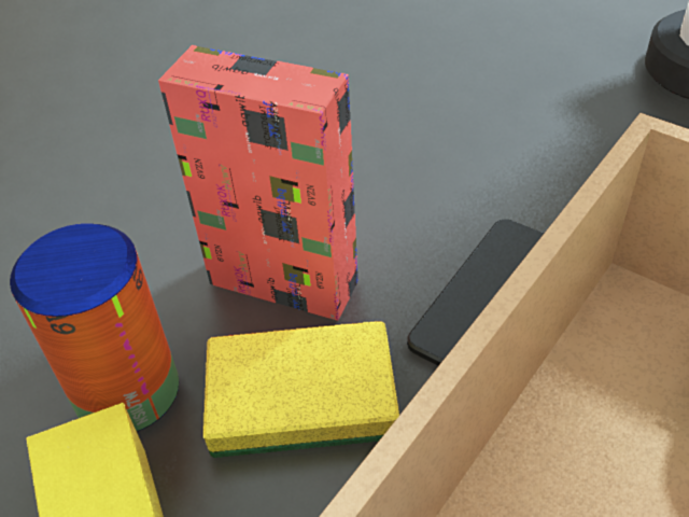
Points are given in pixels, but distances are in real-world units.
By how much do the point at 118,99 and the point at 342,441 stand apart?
1.378ft

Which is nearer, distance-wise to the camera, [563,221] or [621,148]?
[563,221]

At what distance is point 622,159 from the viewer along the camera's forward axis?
0.45m

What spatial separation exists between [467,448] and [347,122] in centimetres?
19.4

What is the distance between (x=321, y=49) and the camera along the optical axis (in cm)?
77.0

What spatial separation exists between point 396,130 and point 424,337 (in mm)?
231

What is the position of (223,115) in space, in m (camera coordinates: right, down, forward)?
(-0.067, -0.079, 0.437)

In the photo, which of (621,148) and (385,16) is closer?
(621,148)

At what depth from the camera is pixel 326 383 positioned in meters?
0.47

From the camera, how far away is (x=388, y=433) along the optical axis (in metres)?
0.34

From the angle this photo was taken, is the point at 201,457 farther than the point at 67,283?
Yes

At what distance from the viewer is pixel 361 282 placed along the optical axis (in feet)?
1.82

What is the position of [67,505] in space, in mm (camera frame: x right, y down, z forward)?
(-138, 123, 390)

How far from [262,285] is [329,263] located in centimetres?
6.7

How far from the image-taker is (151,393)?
46.2 cm

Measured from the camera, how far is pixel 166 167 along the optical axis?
0.65 metres

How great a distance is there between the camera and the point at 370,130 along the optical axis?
0.68m
